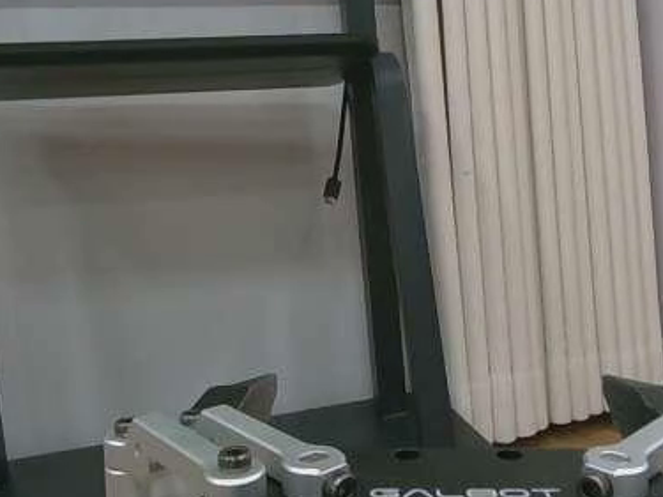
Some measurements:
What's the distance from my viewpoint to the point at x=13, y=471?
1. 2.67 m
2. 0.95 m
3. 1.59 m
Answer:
2
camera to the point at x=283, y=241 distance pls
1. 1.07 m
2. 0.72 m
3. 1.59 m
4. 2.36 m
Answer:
1
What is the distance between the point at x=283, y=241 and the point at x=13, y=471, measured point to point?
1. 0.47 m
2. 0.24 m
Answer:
1
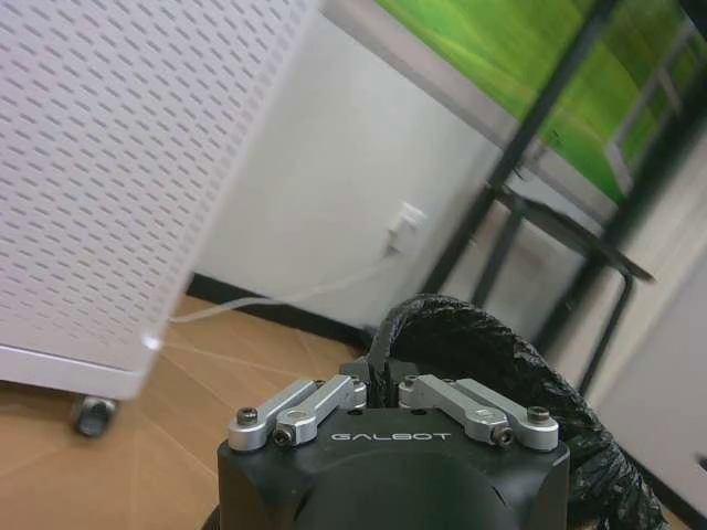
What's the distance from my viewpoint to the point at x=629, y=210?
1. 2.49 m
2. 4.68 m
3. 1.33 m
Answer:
3
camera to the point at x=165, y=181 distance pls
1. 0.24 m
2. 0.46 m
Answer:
2
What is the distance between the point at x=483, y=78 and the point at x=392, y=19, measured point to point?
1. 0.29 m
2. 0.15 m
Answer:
1
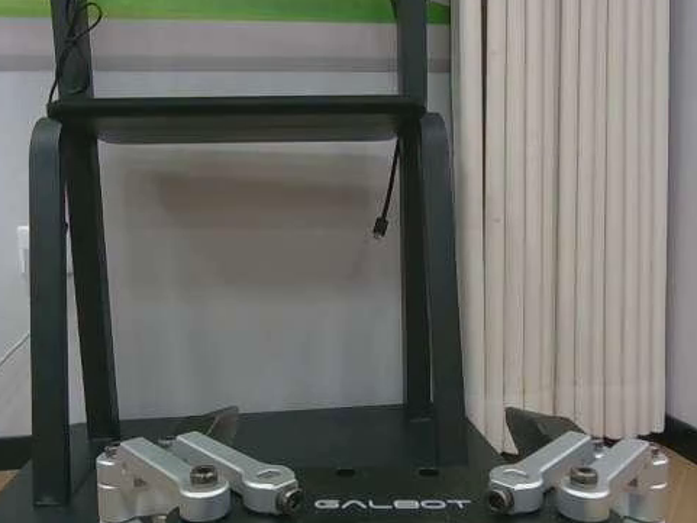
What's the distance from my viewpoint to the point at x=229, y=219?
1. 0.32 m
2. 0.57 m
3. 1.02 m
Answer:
3
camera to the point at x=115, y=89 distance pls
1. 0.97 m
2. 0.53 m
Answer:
1
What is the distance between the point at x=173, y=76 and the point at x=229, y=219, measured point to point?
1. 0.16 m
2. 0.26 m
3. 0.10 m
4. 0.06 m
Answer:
2
